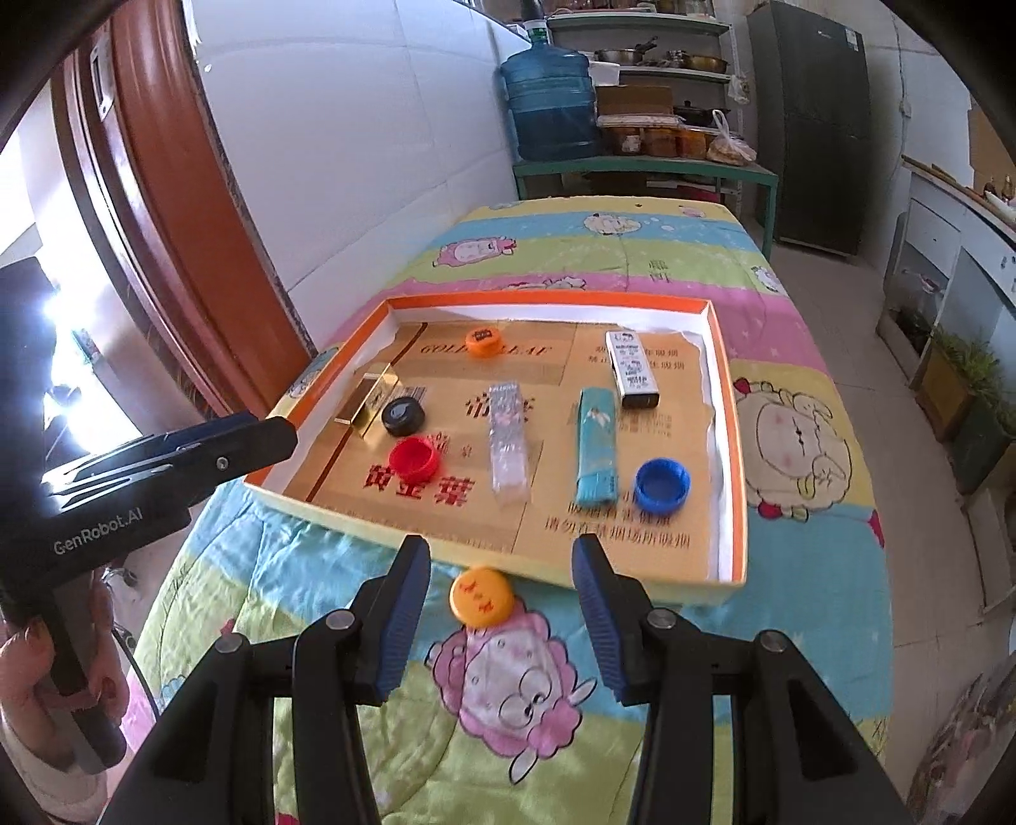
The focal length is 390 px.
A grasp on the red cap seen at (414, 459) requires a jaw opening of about 3.0 cm.
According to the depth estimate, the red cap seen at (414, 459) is 24.9 cm from the camera.
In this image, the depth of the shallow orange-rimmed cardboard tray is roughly 17.8 cm.
